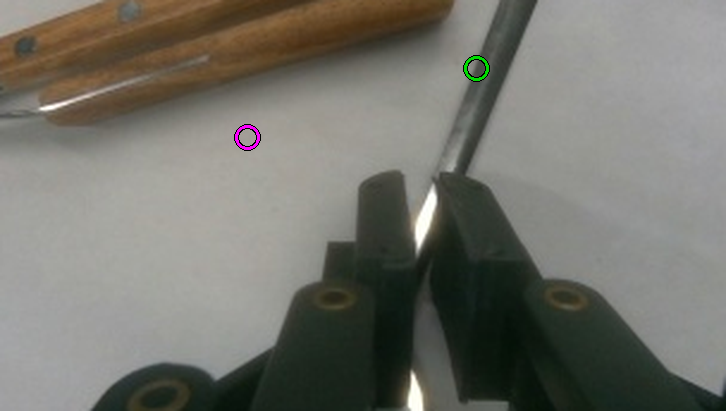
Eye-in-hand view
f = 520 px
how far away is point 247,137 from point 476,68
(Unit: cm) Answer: 5.8 cm
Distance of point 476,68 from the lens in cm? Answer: 12.4 cm
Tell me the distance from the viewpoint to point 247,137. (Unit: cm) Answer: 12.6 cm
